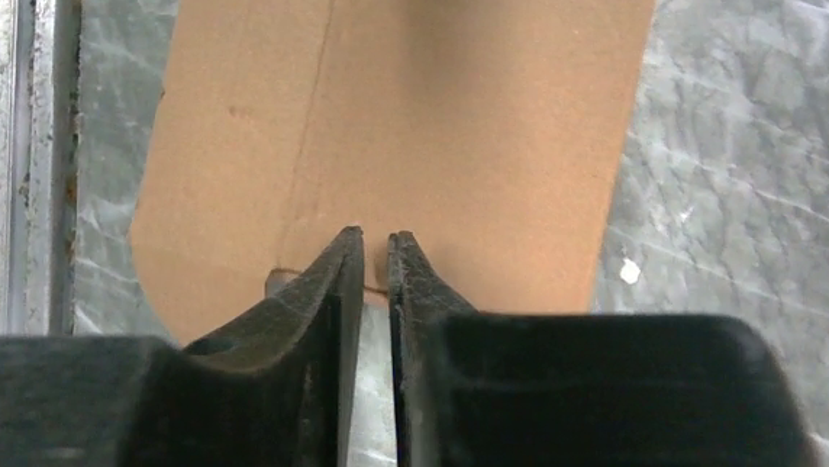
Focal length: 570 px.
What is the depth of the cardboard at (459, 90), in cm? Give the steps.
Real size ≈ 13.8 cm
Edge pixels: (176, 29), (625, 126)
Size in the image = √((625 - 176)² + (126 - 29)²) = 459 px
Distance = focal length × real size / size in the image = 570 × 13.8 / 459 = 17.1 cm
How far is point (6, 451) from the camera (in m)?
0.03
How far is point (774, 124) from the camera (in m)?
0.21
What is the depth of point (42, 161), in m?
0.24
